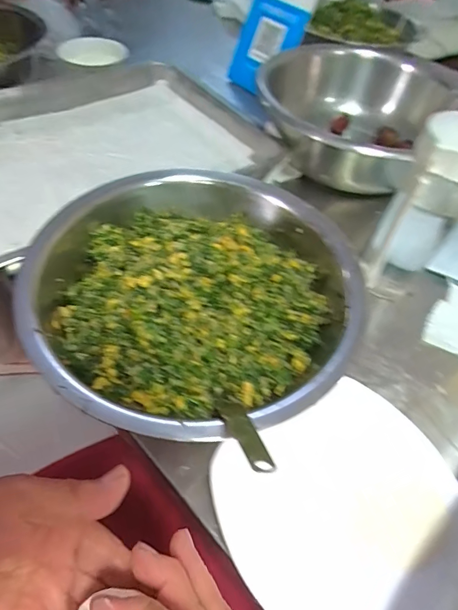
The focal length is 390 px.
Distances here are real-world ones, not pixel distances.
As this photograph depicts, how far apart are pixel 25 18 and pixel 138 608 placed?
0.852 metres

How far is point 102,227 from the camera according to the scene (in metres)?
0.382

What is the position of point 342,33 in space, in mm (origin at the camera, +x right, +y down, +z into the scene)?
(209, -502, 735)

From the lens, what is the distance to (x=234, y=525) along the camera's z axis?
286 millimetres

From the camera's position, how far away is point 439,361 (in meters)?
0.402

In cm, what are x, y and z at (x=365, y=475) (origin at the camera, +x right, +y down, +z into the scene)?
(10.7, 13.4, 30.6)

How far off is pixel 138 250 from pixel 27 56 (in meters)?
0.396

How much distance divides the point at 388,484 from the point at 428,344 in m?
0.168

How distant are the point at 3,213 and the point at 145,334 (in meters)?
0.340

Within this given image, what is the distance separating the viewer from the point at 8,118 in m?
0.576

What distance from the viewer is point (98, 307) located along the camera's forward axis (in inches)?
12.96

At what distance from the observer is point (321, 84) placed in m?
0.607

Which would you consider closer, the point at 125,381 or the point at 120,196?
the point at 125,381

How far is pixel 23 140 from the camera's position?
55.1cm

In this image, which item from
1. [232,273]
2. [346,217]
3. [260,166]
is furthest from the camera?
[346,217]

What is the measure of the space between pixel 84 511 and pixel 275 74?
2.058 feet

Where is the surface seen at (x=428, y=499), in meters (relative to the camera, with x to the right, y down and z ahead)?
(0.153, 0.149, 0.300)

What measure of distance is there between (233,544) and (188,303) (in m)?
0.180

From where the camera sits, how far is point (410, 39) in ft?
2.567

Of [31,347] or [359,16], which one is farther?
[359,16]

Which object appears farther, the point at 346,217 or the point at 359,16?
the point at 359,16

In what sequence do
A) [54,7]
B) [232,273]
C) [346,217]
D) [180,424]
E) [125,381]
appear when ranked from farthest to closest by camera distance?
[54,7], [346,217], [232,273], [125,381], [180,424]

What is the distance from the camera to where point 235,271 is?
12.79 inches
